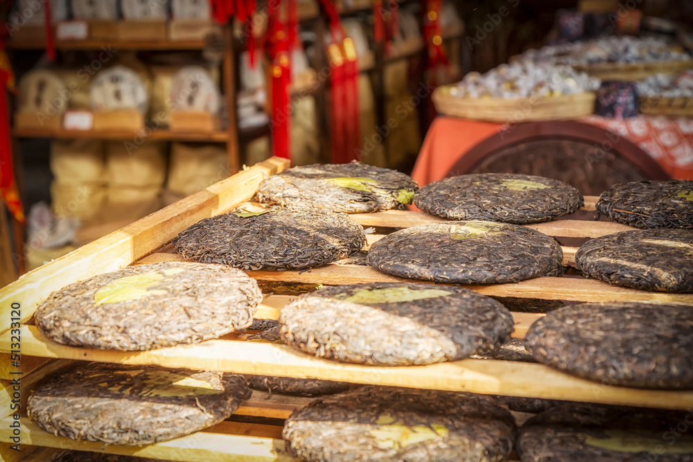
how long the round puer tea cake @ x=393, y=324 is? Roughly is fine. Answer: 0.20 m.
